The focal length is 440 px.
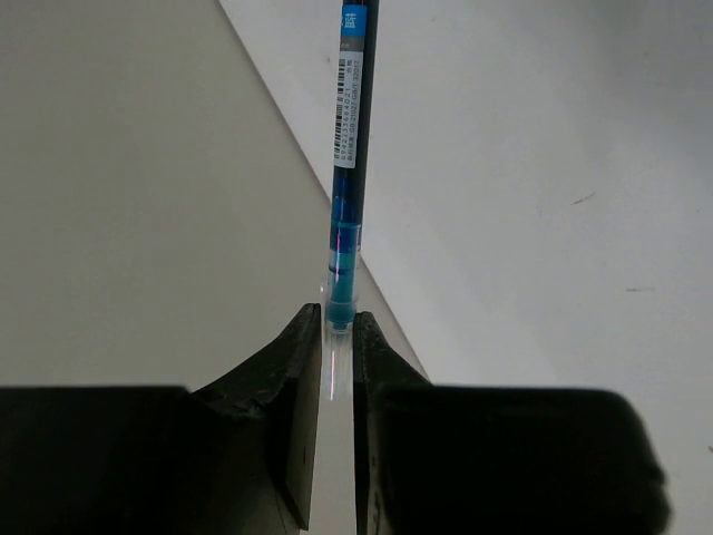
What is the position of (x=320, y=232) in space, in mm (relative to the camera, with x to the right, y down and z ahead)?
(-44, -48, 539)

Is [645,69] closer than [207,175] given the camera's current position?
Yes

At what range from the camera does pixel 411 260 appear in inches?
18.03

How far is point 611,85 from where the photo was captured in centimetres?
22.2

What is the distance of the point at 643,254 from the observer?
0.25 metres

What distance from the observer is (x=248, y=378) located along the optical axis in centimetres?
8.6

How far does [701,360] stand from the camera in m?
0.25

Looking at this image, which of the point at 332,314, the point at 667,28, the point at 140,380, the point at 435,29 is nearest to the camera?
the point at 332,314

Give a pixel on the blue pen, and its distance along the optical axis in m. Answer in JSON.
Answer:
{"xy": [348, 167], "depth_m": 0.125}

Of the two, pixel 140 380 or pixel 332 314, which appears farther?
pixel 140 380

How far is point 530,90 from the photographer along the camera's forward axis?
0.26m

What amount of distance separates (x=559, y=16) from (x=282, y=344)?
0.753 feet

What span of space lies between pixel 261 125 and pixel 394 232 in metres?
0.22

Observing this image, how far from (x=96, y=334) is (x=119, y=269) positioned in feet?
0.22

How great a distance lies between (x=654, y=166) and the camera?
22.4cm

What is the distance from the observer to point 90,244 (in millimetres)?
434

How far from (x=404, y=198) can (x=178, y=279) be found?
0.826 feet

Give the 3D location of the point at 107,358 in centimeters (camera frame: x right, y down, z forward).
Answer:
(-24.4, 8.5, 42.5)
